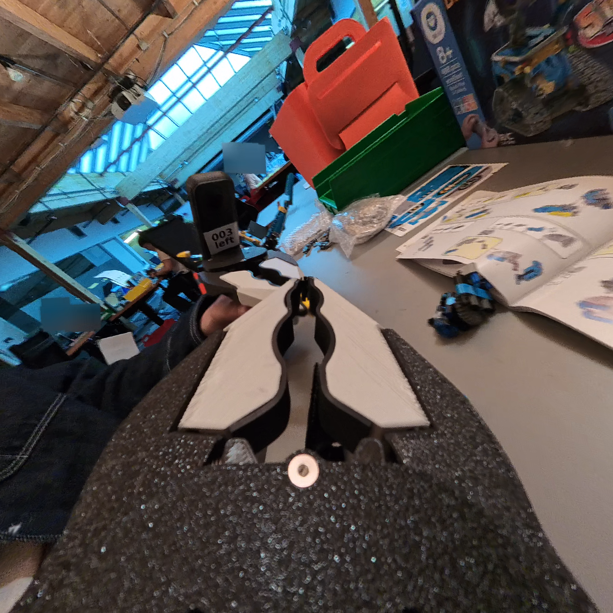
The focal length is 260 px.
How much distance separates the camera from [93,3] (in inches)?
118.72

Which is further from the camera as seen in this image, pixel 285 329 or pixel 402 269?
pixel 402 269

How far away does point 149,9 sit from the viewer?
323.1 centimetres

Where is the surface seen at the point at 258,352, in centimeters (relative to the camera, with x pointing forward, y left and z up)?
(8.6, 1.6, -1.5)

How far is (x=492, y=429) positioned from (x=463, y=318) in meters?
0.080

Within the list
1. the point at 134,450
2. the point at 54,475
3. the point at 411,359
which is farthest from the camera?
the point at 54,475

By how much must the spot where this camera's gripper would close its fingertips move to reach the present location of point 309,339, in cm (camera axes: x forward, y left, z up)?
(17.8, -0.5, -5.8)

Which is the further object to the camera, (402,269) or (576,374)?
(402,269)

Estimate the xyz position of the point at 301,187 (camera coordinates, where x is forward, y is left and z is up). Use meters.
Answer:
(1.457, 0.026, 0.674)

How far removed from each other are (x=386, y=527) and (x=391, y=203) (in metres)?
0.418

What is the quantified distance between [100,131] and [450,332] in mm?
5640

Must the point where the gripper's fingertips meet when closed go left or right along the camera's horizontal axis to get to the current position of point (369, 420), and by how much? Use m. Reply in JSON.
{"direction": "right", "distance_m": 0.017}

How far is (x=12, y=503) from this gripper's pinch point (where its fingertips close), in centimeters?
34.2

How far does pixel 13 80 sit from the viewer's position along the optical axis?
9.696 feet

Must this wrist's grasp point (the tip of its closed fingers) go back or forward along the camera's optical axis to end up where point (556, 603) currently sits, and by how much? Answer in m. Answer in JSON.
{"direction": "back", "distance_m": 0.113}

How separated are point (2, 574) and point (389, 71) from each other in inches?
38.92

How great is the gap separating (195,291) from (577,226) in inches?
149.53

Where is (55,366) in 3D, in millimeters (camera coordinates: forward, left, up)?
(409, 399, -96)

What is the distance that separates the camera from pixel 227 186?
0.255 metres

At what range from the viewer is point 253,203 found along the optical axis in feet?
10.268

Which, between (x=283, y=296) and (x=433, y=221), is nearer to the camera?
(x=283, y=296)

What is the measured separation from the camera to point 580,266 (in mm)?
181

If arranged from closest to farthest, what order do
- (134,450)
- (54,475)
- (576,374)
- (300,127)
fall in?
(134,450) < (576,374) < (54,475) < (300,127)

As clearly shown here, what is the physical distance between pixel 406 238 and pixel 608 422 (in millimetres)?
290

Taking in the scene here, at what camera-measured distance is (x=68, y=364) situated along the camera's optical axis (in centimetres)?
42.1

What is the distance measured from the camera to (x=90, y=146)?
403.1 centimetres

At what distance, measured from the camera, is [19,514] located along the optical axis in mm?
232
